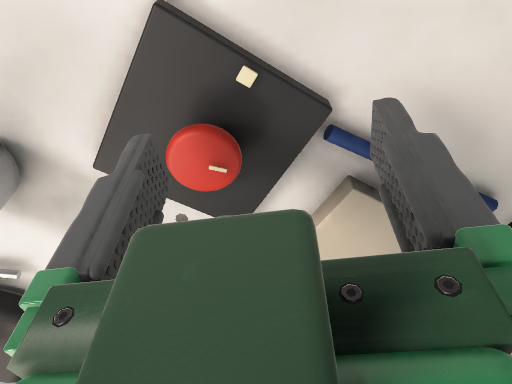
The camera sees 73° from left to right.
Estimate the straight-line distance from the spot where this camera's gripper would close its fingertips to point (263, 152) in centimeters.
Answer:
8.1

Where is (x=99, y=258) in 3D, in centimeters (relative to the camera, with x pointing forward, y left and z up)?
(10.2, 4.6, -1.9)

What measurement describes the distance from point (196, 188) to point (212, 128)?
4.2cm

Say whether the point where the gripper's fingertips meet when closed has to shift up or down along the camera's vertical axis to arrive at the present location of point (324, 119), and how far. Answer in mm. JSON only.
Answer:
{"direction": "up", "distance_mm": 25}

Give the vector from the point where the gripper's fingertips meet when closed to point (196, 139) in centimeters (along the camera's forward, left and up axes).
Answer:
(4.1, 3.7, 0.8)

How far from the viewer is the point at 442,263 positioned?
6.9 cm

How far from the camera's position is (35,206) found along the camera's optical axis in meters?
0.278

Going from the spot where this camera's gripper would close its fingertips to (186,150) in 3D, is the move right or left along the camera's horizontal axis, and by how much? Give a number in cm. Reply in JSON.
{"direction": "left", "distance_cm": 4.4}

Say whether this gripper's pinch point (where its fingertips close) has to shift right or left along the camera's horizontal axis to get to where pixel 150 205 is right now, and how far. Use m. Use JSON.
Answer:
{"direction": "left", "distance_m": 0.047}

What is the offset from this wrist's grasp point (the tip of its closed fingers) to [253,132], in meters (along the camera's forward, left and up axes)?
(0.071, 0.005, 0.017)

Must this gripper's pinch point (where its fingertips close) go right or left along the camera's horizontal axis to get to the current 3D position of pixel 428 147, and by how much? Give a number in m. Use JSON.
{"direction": "right", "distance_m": 0.052}

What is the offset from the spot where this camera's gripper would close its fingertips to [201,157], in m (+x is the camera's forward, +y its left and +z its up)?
(0.049, 0.035, -0.001)

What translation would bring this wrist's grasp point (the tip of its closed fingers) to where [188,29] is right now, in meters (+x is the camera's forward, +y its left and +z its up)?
(0.031, 0.040, 0.066)

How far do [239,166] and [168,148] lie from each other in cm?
4.3

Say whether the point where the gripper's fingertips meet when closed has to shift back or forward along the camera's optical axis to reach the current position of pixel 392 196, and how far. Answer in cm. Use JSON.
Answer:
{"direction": "back", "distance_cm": 2.8}

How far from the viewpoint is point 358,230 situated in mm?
281

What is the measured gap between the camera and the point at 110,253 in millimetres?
105

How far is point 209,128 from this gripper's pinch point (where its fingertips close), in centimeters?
5.2

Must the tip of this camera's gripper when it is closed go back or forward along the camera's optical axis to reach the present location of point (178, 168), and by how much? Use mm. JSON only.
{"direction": "forward", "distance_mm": 53}

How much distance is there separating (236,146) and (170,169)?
4.3 centimetres
